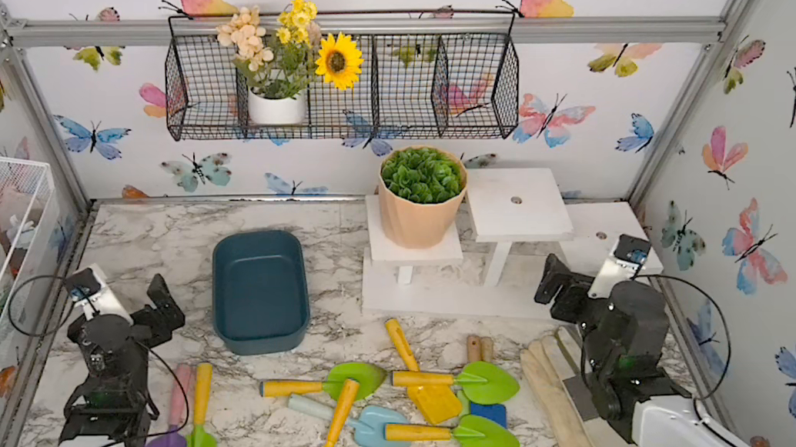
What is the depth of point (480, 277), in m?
1.09
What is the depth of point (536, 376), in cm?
96.7
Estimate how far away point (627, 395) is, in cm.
63.2
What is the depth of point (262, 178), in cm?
124.0
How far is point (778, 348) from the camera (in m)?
0.86
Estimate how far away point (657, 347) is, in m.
0.65
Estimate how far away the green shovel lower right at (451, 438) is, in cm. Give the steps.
Physical size ~ 20.7 cm
Edges: (386, 438), (516, 438)
Size in pixels = 516 - 386 = 130 px
Focal length ~ 580 px
Distance = focal length * physical size / size in pixels = 580 * 20.7 / 130 = 92.4 cm
